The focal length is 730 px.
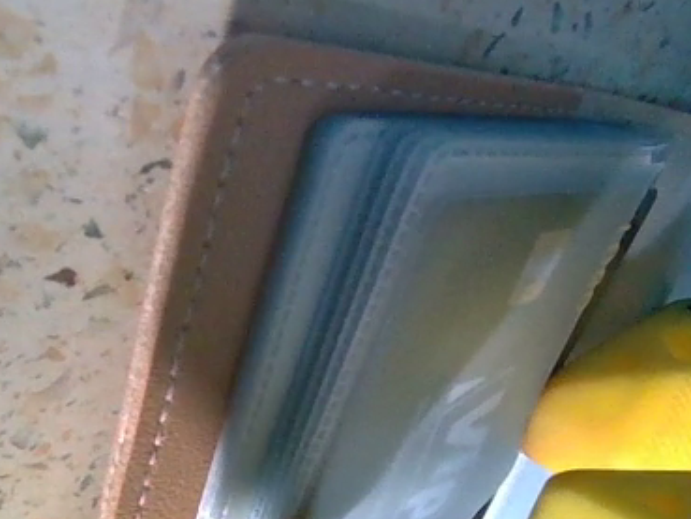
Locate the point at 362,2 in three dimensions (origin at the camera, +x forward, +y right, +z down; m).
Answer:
(0.071, 0.002, -0.024)

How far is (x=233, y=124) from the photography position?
65 mm

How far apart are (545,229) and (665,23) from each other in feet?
0.124

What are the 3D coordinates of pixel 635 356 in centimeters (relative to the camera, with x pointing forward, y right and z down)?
(12.5, 4.9, 1.7)

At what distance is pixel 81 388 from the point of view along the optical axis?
0.235ft

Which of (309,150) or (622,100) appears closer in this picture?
(309,150)

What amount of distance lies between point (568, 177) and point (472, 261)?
17 mm

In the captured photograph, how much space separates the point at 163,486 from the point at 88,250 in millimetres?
31

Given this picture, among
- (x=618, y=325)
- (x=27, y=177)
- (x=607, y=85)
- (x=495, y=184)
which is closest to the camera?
(x=27, y=177)

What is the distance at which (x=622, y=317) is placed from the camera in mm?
132

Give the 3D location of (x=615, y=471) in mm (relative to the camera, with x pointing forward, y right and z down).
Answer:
(100, 36, 29)

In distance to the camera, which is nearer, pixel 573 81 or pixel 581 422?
pixel 573 81

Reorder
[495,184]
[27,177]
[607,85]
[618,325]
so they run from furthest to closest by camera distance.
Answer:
[618,325] > [607,85] > [495,184] > [27,177]

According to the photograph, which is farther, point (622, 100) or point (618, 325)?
point (618, 325)

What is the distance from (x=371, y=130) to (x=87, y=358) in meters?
0.036

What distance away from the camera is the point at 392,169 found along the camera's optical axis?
0.239 ft

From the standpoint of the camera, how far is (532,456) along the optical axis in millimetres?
128

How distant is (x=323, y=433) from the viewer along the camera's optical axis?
0.278 ft

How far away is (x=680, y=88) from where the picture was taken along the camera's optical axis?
12.2cm

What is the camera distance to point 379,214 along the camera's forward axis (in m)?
0.074

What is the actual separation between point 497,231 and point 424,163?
1.9 cm

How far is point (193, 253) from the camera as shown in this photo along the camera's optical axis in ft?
0.227
